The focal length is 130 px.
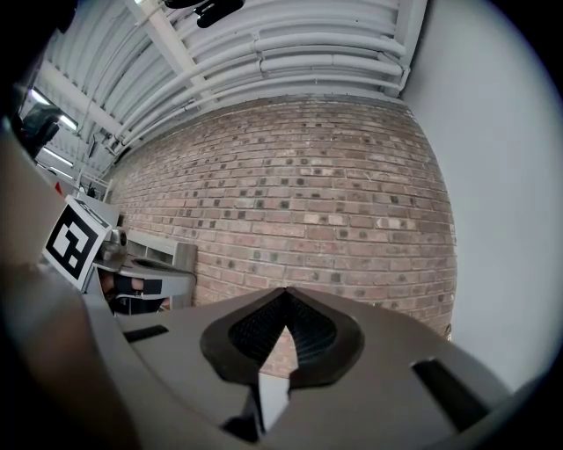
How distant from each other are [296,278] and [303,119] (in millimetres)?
900

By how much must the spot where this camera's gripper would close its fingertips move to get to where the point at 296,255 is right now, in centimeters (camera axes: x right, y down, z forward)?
(5.1, 7.3, 42.3)

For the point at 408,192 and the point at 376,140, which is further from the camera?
the point at 376,140

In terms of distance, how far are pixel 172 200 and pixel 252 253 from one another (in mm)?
693

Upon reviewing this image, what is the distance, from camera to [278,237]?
1.837 feet

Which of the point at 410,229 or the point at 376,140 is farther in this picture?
the point at 376,140

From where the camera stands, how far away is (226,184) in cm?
67.1

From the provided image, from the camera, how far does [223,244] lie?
1.944ft

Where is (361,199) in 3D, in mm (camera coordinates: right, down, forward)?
(334, -113, 542)

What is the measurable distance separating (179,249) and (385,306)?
3.019 ft

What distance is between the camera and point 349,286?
46.9 cm

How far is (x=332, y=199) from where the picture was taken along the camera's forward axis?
0.560 m

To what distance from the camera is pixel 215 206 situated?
0.649 metres

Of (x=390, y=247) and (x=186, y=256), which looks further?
(x=186, y=256)

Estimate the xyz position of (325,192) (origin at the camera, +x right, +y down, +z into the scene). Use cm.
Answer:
(17.4, -14.1, 57.3)

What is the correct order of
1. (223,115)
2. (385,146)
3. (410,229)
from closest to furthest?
(410,229), (385,146), (223,115)

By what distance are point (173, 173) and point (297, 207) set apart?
97.7 centimetres

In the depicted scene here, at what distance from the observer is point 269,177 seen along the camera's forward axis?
2.088 ft

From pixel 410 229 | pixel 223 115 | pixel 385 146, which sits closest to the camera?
pixel 410 229

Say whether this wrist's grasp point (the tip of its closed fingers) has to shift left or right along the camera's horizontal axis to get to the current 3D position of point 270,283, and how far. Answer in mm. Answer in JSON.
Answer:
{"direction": "left", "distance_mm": 58}

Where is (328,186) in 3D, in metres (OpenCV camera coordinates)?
(0.193, -0.171, 0.578)

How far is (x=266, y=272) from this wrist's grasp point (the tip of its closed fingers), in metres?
0.457

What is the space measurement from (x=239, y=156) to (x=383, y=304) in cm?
102.6

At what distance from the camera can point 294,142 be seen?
0.669 meters

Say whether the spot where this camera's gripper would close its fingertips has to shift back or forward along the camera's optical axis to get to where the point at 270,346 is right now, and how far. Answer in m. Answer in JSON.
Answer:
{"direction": "back", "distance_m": 0.025}

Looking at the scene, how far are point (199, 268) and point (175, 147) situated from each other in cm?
111.3

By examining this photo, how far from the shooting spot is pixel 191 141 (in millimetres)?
855
